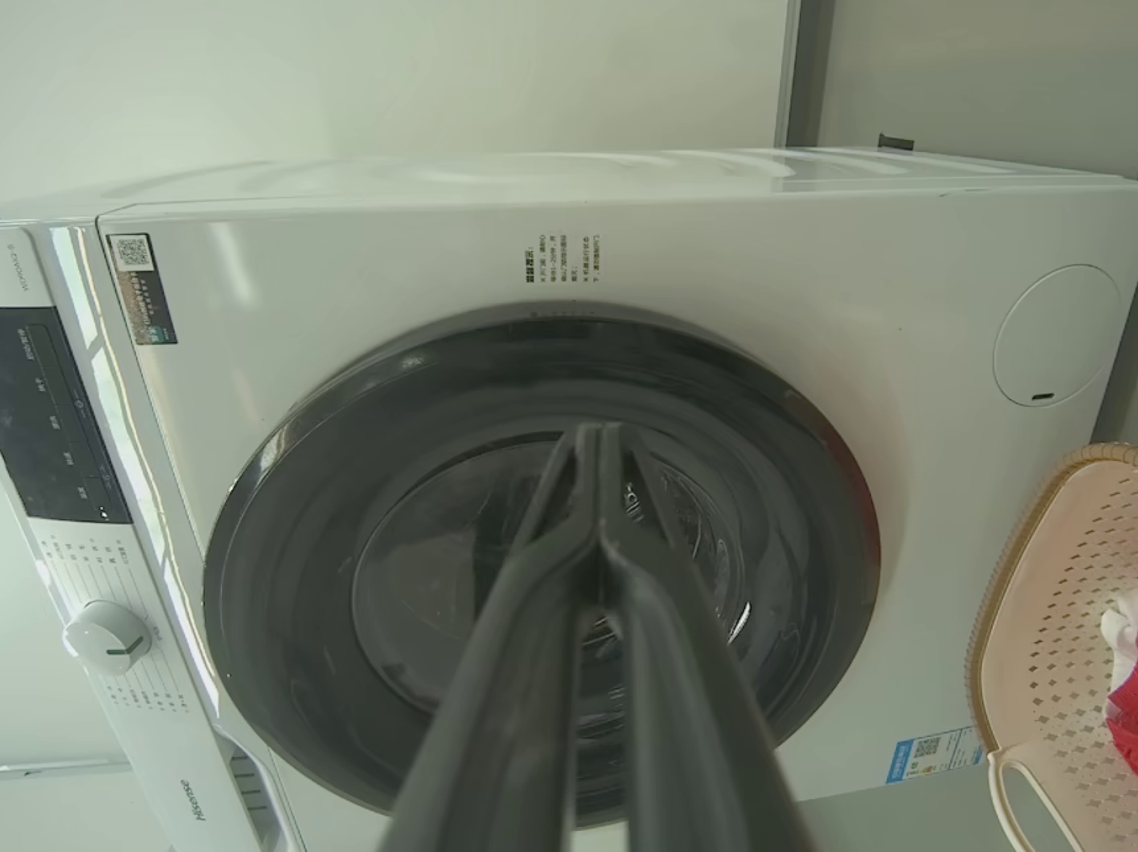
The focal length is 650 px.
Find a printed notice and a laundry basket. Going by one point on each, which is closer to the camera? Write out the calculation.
Printed notice: pixel (561, 255), depth ≈ 39.8 cm
Laundry basket: pixel (1089, 546), depth ≈ 45.4 cm
Compare the depths: 39.8 < 45.4
Closer: printed notice
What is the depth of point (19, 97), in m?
0.883
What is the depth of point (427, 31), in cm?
90.6
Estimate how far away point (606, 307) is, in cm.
40.7
